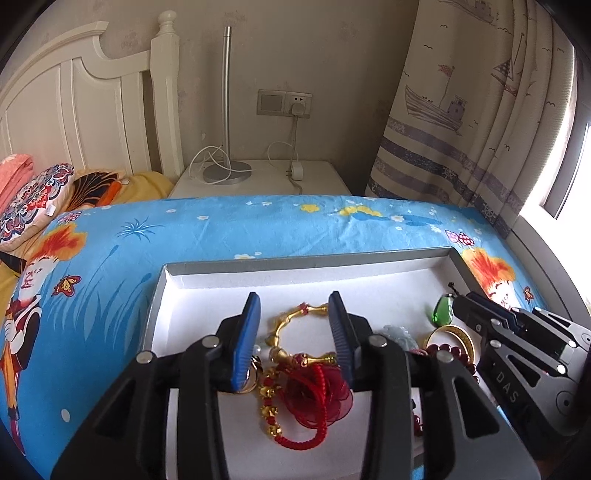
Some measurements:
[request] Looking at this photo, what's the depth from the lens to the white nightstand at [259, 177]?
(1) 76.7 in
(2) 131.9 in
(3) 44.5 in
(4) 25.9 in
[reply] 4
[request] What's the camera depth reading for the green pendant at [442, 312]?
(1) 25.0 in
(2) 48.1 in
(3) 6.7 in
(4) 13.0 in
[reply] 3
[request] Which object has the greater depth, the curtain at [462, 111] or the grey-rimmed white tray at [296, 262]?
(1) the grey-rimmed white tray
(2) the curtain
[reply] 2
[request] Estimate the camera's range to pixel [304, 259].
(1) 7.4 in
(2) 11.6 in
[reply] 1
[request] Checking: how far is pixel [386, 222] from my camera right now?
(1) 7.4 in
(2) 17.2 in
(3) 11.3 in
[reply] 3
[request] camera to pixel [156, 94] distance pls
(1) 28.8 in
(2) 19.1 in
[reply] 2
